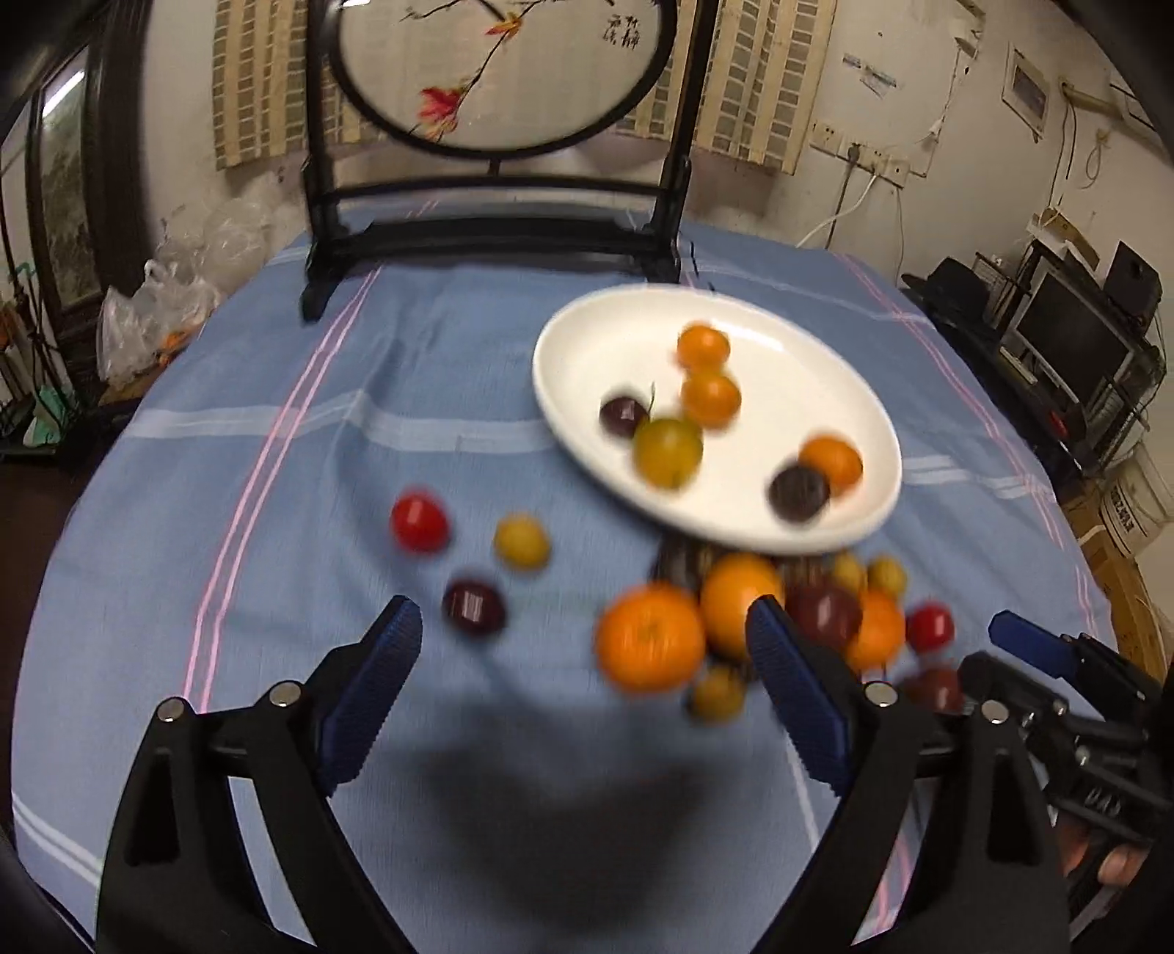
far object the round table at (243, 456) vs the dark plum	round table
the yellow fruit at (522, 541) camera range (inches)	7.9
closest to lens, the white plate or the red fruit at (419, 522)	red fruit
straight-line distance the dark plum at (475, 607) to the round table (inches)	7.5
